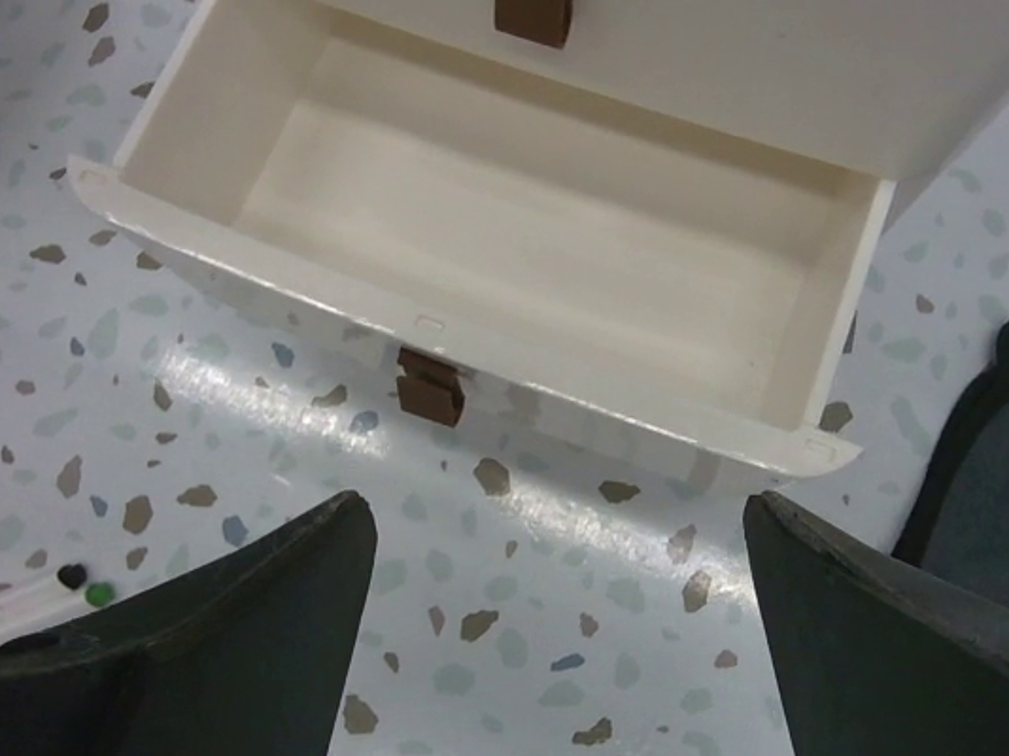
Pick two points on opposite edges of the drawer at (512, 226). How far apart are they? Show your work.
True size ≈ 23.9 cm
Endpoints: (144, 108), (846, 334)
Size in pixels = √((846 − 144)² + (334 − 108)²) = 737 px
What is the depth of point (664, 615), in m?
0.355
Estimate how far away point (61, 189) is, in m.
0.403
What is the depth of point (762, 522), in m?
0.139
